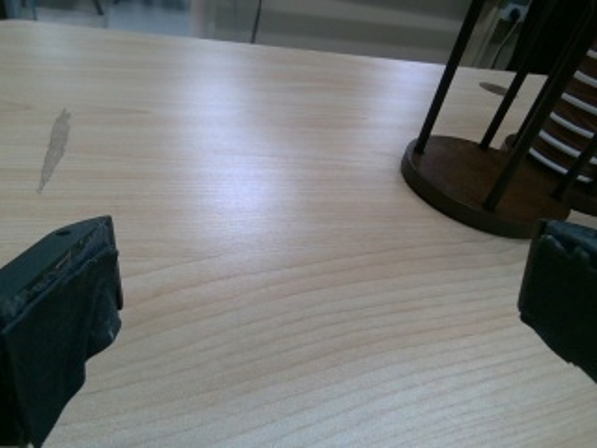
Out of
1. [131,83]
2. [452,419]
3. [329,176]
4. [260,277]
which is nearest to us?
[452,419]

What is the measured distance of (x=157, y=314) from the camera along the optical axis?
14.8 cm

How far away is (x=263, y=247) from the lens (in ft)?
0.62

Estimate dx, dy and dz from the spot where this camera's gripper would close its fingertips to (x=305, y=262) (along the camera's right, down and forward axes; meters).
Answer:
(-0.001, 0.016, 0.076)

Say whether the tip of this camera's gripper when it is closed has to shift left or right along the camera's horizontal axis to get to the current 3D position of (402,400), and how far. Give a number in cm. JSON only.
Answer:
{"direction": "right", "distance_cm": 3.2}

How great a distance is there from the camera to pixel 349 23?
156.1cm

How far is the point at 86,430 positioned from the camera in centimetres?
11.2

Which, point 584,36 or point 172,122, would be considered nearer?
point 584,36

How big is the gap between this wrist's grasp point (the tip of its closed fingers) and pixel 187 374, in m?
0.07

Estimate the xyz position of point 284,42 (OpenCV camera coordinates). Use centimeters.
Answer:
(-5.4, -68.6, 152.3)

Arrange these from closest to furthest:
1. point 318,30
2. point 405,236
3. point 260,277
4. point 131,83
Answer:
point 260,277
point 405,236
point 131,83
point 318,30

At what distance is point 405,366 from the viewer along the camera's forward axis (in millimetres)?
154

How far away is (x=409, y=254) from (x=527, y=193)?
0.11 meters

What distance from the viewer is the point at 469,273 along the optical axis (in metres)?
0.21

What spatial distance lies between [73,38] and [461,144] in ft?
1.16

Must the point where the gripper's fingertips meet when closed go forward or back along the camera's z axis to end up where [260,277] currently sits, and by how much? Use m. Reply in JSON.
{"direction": "forward", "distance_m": 0.062}

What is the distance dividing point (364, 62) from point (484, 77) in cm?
18.6

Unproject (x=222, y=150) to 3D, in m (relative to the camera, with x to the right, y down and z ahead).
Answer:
(-0.048, -0.047, 0.255)

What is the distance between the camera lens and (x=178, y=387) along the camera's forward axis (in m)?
0.13

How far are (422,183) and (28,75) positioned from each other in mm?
285

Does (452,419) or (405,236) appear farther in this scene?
(405,236)

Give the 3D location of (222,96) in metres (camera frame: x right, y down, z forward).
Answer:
(-0.061, -0.103, 0.324)

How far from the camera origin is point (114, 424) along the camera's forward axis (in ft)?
0.38

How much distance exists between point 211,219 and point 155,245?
3.2cm

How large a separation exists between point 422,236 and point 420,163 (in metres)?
0.07

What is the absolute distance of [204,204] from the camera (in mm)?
207
